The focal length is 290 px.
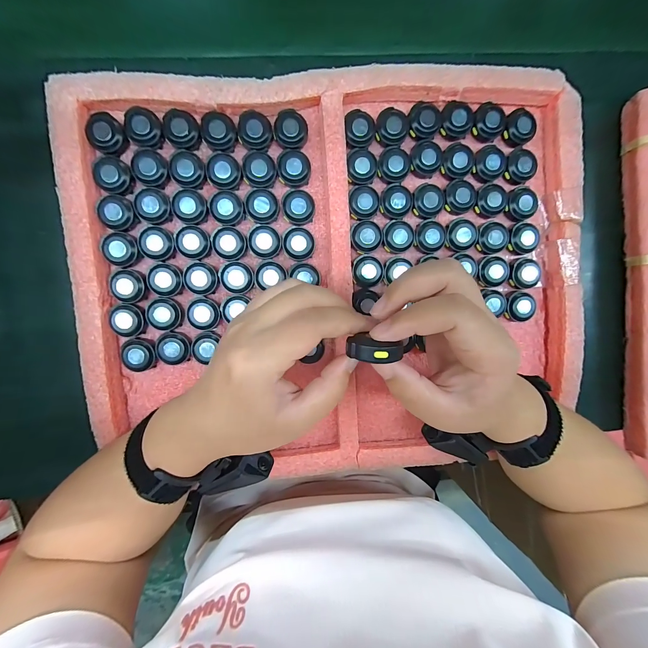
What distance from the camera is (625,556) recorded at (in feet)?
0.725

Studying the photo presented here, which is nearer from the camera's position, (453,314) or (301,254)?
(453,314)

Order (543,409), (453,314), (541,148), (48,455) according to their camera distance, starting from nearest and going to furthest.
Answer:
(453,314), (543,409), (541,148), (48,455)

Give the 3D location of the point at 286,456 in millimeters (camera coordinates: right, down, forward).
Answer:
(-36, 127, 277)

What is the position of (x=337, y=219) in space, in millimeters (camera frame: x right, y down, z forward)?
(12, -94, 260)

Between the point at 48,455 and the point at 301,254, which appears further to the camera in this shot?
the point at 48,455

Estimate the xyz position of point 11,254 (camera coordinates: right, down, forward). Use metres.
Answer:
(-0.382, -0.084, 0.353)

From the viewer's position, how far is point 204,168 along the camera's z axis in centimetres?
24.8

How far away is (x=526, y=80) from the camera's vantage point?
0.261 m

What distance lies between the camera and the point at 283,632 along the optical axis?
0.580ft

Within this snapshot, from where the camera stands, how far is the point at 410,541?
220 mm

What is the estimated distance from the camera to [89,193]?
0.790 feet

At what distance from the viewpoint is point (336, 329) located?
15.3cm

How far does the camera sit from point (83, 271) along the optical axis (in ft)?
0.800

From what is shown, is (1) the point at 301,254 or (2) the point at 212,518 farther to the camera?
(2) the point at 212,518

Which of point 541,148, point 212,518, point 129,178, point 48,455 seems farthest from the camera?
point 48,455

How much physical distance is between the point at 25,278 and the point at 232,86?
35.4cm

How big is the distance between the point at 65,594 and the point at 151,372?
15.9 centimetres

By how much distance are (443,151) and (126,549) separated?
16.71 inches

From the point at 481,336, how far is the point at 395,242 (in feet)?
0.489

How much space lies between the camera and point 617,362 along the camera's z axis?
328mm

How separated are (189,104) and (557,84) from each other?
326mm

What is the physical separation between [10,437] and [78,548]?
9.85 inches
